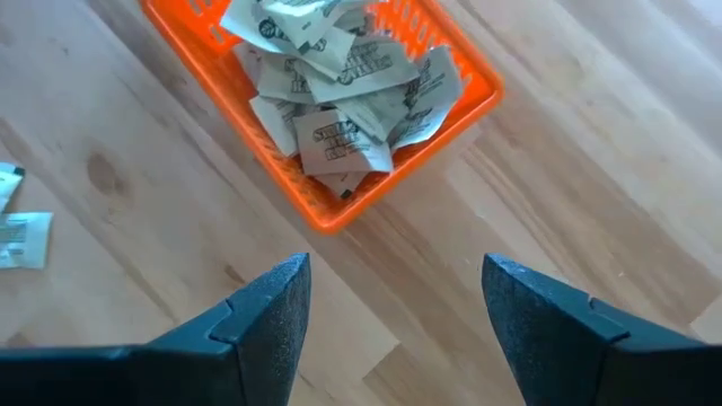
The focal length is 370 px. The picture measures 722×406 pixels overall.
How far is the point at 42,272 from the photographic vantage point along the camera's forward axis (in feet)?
0.738

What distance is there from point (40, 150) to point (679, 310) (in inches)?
16.12

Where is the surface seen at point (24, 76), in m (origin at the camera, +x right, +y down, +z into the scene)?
(-0.221, -0.083, 0.235)

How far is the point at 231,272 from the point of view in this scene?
0.736ft

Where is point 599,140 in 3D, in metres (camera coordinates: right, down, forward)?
(0.147, -0.040, 0.229)

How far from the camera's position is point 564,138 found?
0.229m

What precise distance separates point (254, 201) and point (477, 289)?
0.147 metres

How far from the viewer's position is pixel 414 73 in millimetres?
200

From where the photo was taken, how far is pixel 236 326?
64 mm

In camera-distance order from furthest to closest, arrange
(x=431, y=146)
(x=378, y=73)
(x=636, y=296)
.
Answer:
1. (x=636, y=296)
2. (x=378, y=73)
3. (x=431, y=146)

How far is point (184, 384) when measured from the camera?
0.148 feet

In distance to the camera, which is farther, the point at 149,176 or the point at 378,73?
the point at 149,176

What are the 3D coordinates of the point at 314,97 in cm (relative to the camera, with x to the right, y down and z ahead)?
(-2.6, -5.5, 18.7)

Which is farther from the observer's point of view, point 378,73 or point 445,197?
point 445,197

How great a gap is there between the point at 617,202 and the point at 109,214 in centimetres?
31.6

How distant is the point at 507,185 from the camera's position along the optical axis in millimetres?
227

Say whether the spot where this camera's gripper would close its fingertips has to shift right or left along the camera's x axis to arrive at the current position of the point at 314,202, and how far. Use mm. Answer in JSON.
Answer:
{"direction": "left", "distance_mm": 36}

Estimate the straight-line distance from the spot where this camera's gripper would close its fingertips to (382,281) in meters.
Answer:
0.117

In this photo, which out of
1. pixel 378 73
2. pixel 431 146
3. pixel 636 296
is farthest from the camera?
pixel 636 296

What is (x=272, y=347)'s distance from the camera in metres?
0.074

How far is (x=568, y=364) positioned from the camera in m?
0.068

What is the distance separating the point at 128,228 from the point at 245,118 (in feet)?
0.375

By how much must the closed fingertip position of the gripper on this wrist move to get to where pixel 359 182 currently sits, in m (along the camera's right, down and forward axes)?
(-0.014, -0.032, 0.111)

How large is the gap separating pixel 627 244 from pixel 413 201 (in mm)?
134

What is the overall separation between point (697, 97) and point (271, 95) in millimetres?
263

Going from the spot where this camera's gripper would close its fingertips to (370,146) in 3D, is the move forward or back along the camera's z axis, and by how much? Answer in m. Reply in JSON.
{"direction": "forward", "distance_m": 0.084}
